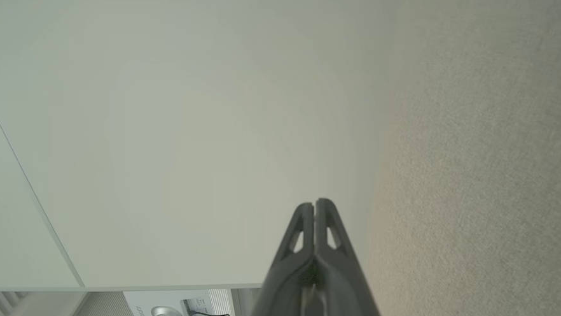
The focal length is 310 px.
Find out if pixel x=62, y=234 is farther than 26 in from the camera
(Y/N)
Y
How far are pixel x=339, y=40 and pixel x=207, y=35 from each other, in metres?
0.30 m
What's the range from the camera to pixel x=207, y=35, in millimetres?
736 mm
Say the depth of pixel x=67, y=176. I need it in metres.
0.91 m
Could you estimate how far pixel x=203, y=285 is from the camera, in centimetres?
107 cm
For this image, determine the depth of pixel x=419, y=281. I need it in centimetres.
30 cm
